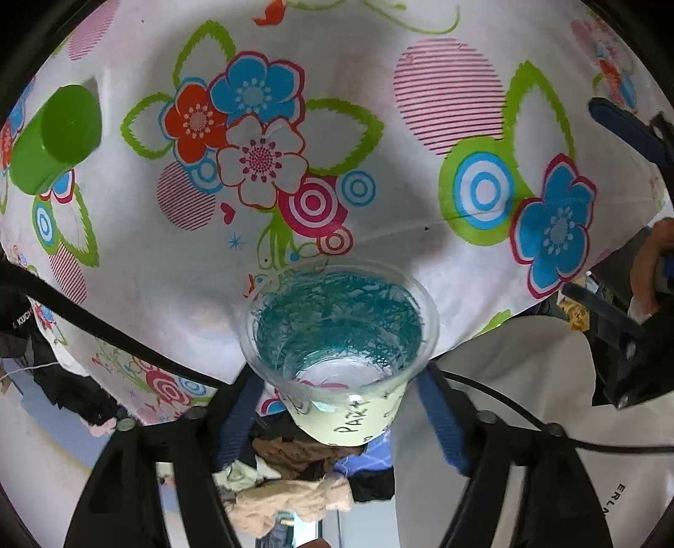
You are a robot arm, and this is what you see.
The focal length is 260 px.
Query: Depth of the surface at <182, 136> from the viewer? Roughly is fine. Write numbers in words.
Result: Nine centimetres.
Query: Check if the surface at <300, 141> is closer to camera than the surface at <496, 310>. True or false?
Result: True.
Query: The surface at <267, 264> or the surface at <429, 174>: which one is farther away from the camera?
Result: The surface at <267, 264>.
